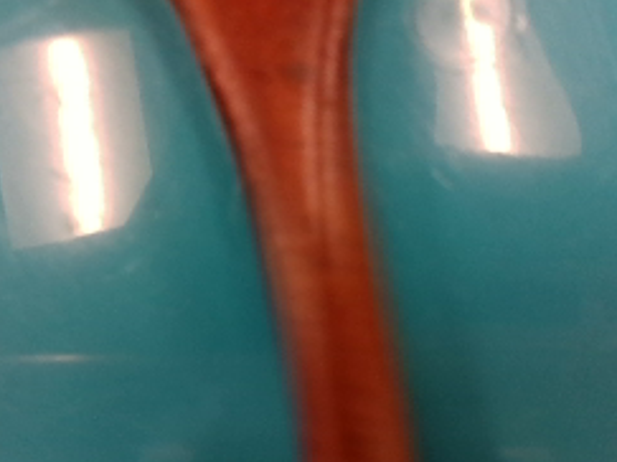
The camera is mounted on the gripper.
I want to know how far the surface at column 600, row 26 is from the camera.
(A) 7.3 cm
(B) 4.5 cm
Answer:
(A)
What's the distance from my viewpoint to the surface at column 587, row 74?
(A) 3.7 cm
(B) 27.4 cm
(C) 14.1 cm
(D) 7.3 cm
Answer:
(D)
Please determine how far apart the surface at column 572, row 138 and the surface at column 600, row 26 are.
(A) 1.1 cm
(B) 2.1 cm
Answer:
(A)
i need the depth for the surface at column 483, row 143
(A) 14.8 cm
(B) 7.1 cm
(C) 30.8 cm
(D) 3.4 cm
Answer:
(B)
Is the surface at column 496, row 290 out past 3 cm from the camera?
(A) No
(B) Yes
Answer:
(B)
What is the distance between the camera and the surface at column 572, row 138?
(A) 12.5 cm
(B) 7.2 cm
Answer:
(B)
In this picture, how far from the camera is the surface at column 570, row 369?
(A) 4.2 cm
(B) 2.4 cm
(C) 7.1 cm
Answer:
(C)
